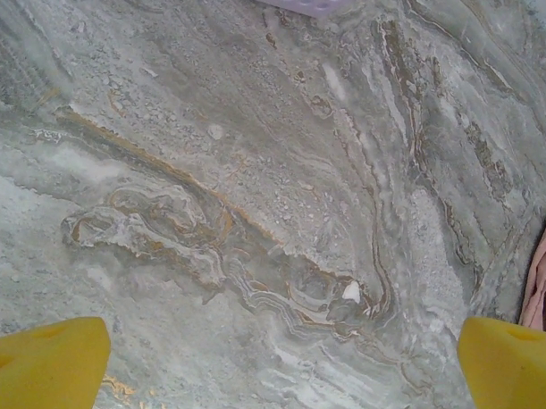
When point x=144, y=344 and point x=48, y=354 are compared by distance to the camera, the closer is point x=48, y=354.
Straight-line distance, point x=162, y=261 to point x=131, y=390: 8.1 cm.
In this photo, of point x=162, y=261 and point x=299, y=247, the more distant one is point x=299, y=247.
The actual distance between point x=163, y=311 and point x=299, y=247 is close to 11.0 cm.
